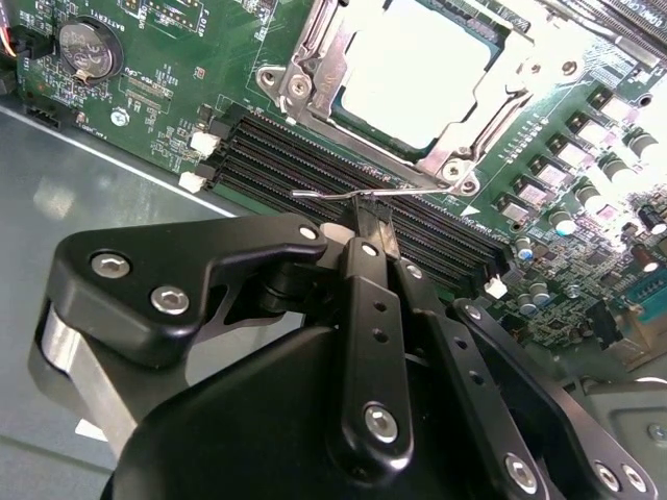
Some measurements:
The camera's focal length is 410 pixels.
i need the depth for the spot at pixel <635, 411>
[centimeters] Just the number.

17.1

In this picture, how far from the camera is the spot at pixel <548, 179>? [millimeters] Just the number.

164

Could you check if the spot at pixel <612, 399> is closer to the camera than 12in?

Yes

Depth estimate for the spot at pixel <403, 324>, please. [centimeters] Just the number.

11.0

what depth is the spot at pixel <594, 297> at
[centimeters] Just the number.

20.9

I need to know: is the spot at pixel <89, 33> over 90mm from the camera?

Yes

